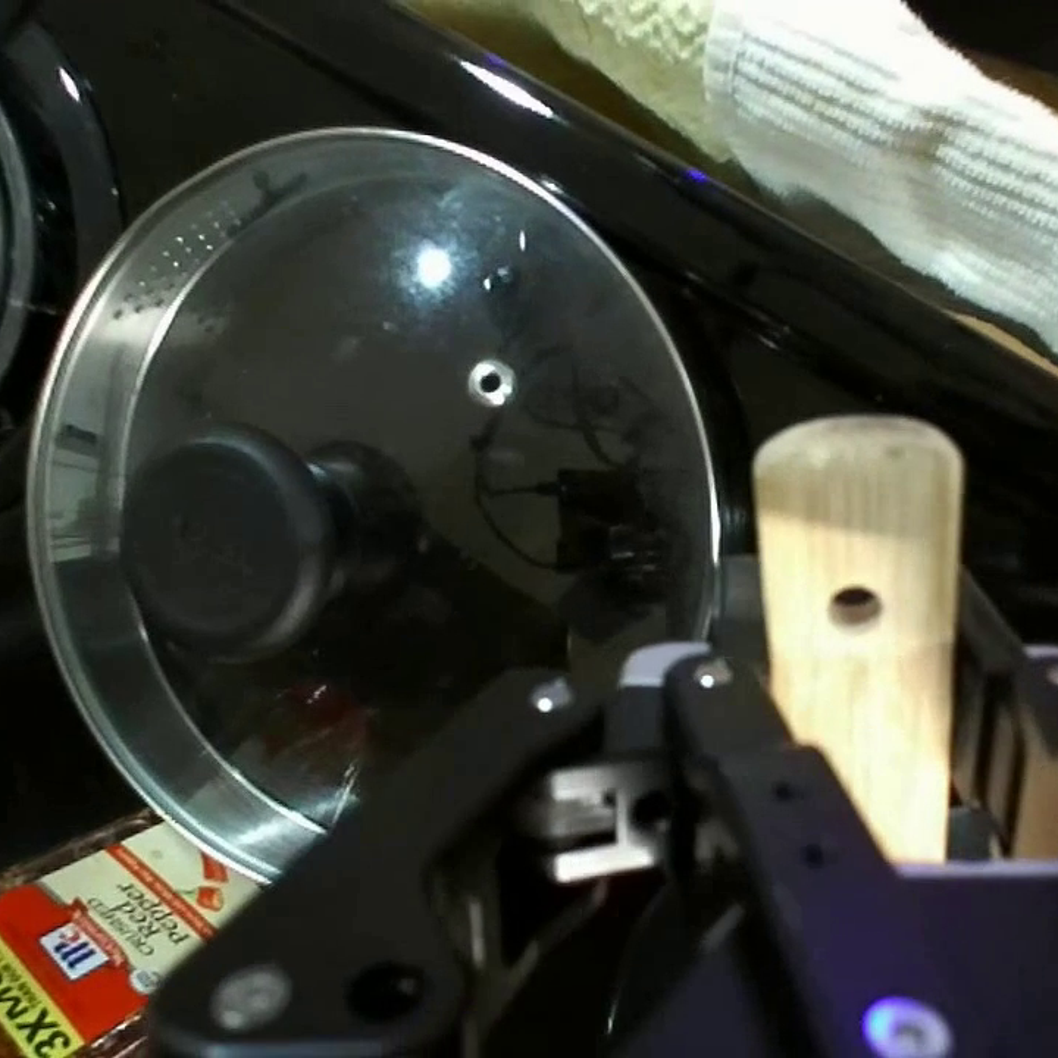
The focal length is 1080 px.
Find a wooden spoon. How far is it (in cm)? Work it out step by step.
Location: (863, 706)
Edges: (766, 635), (954, 643)
Span in the image = sqrt((954 - 766)^2 + (643 - 635)^2) = 188 px
True span: about 2.6 cm
Depth = focal length * true span / span in the image = 1080 * 2.6 / 188 = 14.9 cm
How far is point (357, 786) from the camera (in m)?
0.312
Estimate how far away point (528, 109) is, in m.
0.300
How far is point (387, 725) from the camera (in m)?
0.303
